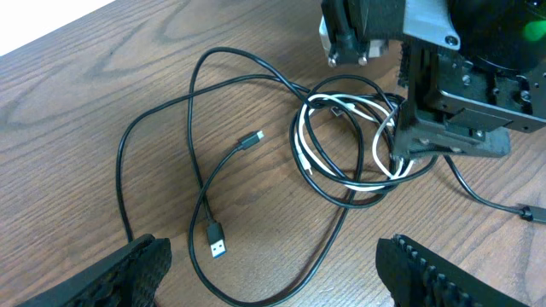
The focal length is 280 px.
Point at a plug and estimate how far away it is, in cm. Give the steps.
Position in the image: (215, 231)
Endpoints: (212, 223), (220, 255)
Apparent size = √((220 - 212)² + (255 - 223)²) = 33 px
True size ≈ 2.9 cm
Depth = focal length · true size / apparent size = 280 · 2.9 / 33 = 24.6 cm
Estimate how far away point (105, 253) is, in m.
0.25
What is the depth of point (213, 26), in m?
0.37
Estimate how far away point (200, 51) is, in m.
0.35
